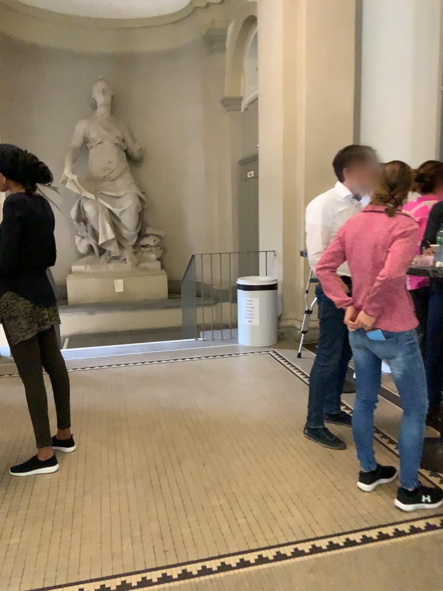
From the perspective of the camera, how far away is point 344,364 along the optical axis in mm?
3010

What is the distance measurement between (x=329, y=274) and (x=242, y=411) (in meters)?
1.52

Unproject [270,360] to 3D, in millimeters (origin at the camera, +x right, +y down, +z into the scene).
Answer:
(456, 637, 4711)

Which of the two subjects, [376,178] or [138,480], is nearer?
[376,178]

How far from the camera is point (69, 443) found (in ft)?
9.30

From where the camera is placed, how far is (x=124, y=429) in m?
3.28

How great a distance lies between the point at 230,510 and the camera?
236 cm

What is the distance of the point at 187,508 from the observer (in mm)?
2385

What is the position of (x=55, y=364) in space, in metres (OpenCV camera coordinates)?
(-0.98, 0.42, 2.88)

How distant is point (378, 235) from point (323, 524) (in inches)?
53.0

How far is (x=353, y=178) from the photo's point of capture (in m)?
2.48

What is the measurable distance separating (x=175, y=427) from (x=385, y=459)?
4.41 feet

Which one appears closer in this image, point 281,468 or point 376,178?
point 376,178

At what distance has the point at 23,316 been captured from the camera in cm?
260

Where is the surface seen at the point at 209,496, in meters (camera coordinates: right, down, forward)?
(-0.06, 1.02, 2.48)

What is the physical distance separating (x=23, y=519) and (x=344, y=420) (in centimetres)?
194

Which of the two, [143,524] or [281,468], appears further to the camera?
[281,468]

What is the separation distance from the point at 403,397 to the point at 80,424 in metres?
2.14

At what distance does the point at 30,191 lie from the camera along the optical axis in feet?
8.50

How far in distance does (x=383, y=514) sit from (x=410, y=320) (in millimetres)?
915

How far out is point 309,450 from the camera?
294 cm
